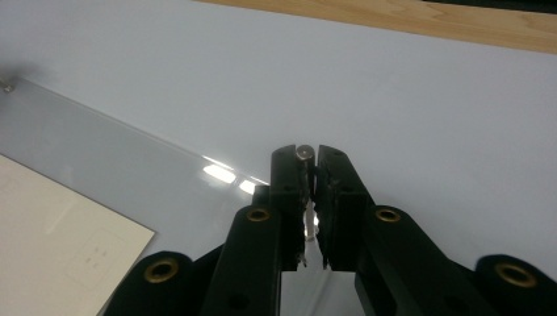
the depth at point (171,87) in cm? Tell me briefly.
From where the picture was taken, point (171,87) is about 23.4 centimeters away.
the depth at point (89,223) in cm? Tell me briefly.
From where the picture was taken, point (89,223) is about 16.6 centimeters away.
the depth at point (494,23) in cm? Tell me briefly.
From where the picture was taken, point (494,23) is about 25.6 centimeters away.
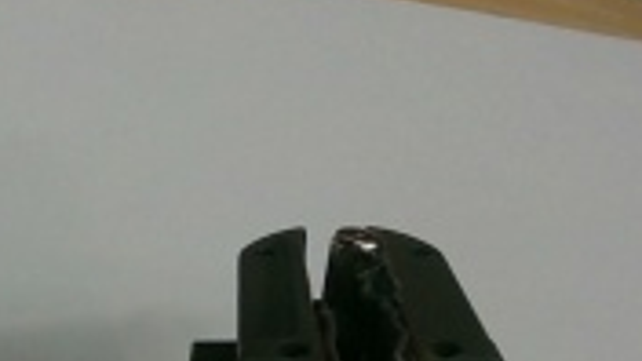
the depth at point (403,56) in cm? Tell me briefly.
From where the picture was taken, point (403,56) is about 28.7 centimeters away.
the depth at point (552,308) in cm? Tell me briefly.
From where the picture was taken, point (552,308) is about 22.5 centimeters away.
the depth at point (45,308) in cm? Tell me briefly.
From where the picture was taken, point (45,308) is about 13.8 centimeters away.
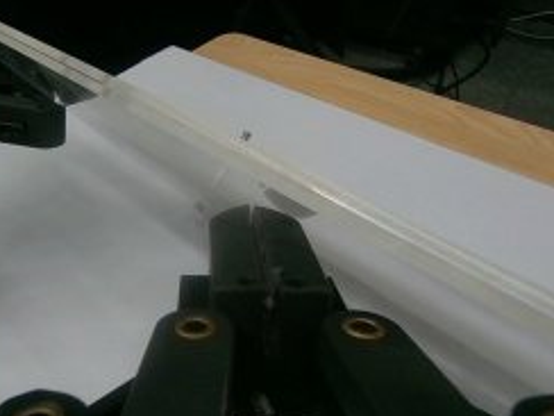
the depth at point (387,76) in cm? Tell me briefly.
From where the picture was taken, point (387,76) is about 165.1 centimeters away.
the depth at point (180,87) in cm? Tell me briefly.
From where the picture was taken, point (180,87) is about 52.8 centimeters away.
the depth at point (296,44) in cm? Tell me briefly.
From where the picture was taken, point (296,44) is about 158.5 centimeters away.
